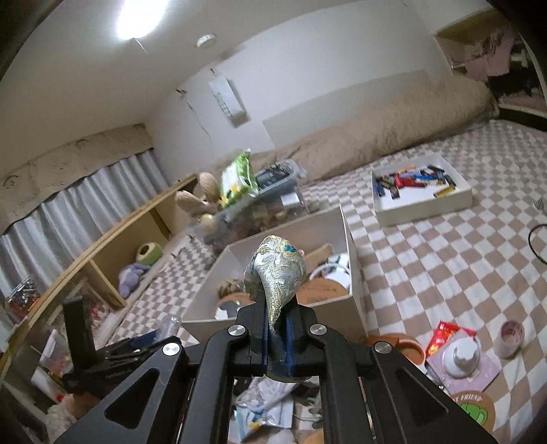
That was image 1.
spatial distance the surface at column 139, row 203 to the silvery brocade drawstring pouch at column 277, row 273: 143.4 centimeters
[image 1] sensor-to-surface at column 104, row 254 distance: 78.8 centimeters
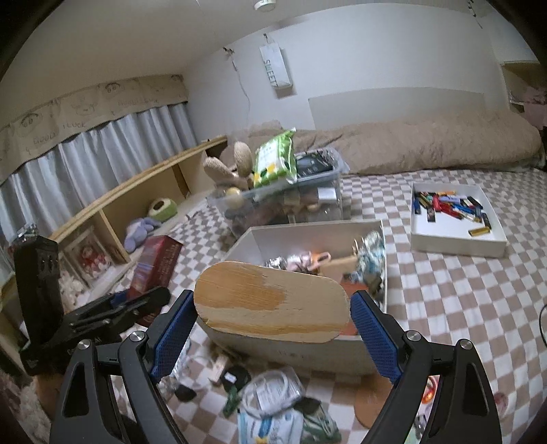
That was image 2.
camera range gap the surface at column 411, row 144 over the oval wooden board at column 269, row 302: 60.5 centimeters
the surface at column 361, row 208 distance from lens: 64.0 centimeters
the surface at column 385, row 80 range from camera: 80.3 centimeters
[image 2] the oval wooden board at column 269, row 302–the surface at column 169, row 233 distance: 90.7 centimeters
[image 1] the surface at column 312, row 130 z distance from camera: 113.9 centimeters
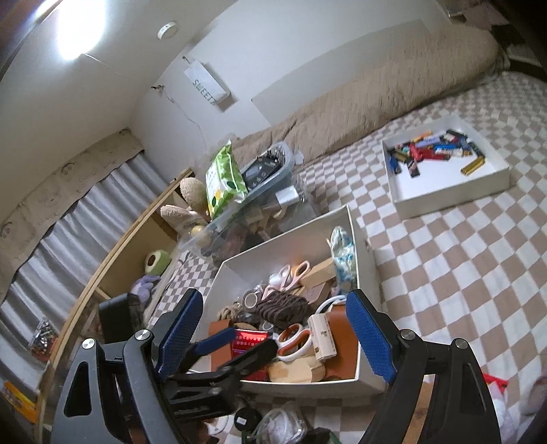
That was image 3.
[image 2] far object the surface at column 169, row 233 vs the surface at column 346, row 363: The surface at column 169, row 233
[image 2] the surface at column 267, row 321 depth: 10.0 centimeters
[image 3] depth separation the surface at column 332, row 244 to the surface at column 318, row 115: 56.2 centimeters
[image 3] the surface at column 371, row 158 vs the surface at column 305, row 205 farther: The surface at column 371, row 158
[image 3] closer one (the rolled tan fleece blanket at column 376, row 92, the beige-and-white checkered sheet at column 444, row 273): The beige-and-white checkered sheet
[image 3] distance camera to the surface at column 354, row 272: 22.5 centimeters
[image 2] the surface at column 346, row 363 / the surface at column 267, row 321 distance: 20.5 centimeters
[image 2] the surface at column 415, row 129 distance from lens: 71.3 centimeters
